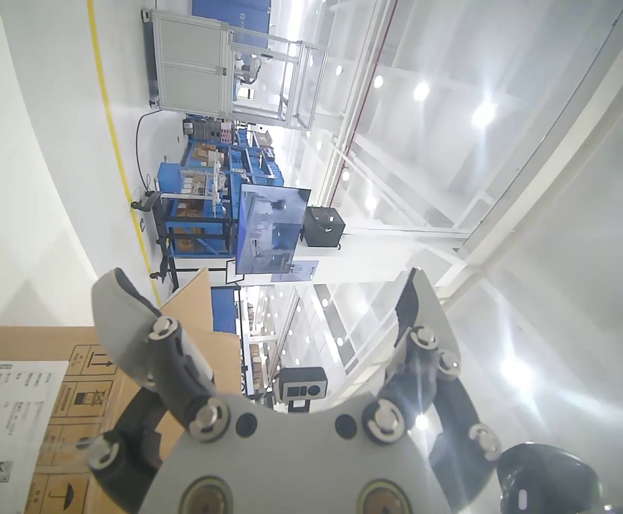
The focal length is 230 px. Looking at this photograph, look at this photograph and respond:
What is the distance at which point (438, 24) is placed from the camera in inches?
194.42

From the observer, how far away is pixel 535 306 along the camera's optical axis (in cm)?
425.1

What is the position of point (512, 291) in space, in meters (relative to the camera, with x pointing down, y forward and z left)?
(0.634, 4.635, -4.481)

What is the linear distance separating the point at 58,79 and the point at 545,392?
7126 millimetres

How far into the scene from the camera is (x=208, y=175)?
362.3 cm

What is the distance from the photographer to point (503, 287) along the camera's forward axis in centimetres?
479.8

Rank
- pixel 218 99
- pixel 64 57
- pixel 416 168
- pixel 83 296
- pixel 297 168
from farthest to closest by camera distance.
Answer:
pixel 297 168, pixel 416 168, pixel 218 99, pixel 64 57, pixel 83 296

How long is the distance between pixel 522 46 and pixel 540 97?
1.02 metres

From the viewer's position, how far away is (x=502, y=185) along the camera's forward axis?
454.1 cm

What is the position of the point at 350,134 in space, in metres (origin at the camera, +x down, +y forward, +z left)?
(-4.329, 7.850, -1.798)

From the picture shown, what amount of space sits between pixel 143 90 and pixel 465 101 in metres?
6.01

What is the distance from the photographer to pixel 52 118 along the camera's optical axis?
3.552 feet

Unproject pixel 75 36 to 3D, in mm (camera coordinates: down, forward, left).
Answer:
(-1307, 1154, 1291)

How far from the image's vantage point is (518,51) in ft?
12.00

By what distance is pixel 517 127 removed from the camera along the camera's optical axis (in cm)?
398.4

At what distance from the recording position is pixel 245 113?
304.4 cm

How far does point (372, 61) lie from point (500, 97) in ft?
13.82

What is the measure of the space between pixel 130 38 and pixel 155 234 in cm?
194.8

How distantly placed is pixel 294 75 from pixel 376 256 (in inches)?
130.32

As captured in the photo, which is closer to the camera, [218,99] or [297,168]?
[218,99]

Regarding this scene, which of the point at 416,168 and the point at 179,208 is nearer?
the point at 179,208

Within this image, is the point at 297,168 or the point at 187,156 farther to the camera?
the point at 297,168

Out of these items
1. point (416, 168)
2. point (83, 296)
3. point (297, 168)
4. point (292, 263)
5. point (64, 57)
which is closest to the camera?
point (83, 296)
